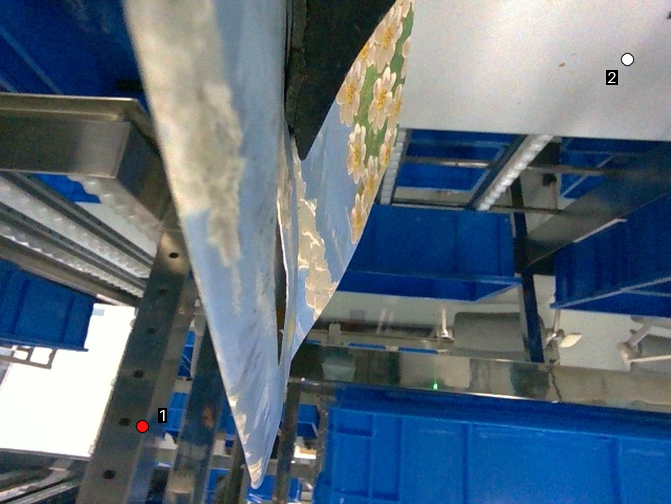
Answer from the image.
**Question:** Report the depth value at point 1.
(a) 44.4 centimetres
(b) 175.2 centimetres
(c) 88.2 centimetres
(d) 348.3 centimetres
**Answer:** (a)

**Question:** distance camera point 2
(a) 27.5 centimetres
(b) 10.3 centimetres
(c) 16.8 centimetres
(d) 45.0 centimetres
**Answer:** (d)

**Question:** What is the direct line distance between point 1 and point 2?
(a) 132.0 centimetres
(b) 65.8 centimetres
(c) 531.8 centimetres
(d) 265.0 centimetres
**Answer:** (b)

